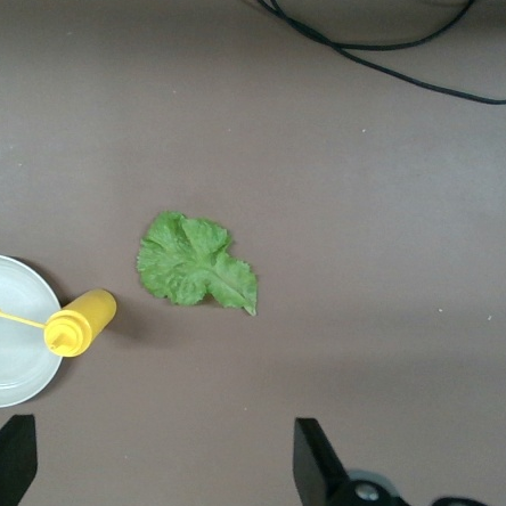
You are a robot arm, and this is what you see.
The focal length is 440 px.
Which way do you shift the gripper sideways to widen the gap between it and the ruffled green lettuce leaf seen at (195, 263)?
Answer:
Left
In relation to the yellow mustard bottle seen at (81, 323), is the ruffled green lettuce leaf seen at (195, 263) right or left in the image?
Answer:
Right
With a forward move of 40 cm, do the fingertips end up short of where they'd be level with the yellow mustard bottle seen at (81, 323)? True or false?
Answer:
False
